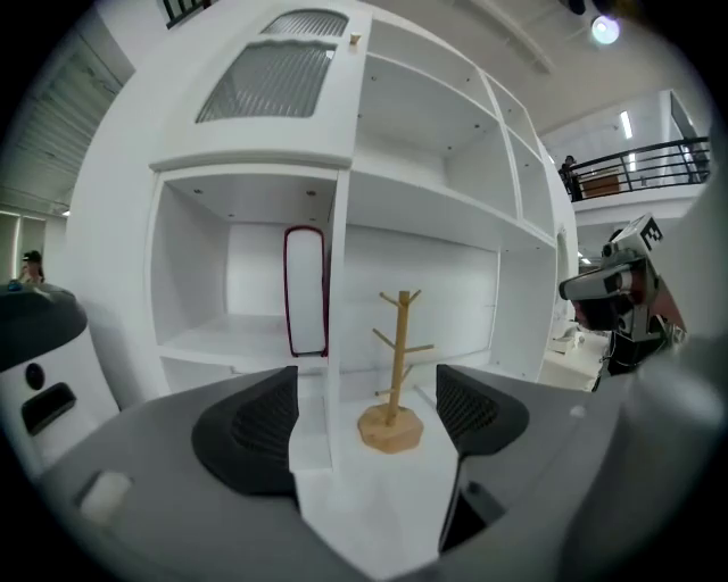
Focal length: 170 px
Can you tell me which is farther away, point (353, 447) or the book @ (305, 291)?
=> Point (353, 447)
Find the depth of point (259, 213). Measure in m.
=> 0.309 m
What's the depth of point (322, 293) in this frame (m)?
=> 0.196 m
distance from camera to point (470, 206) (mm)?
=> 258 mm
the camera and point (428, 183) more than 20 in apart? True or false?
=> False
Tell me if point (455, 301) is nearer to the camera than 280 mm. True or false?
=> False
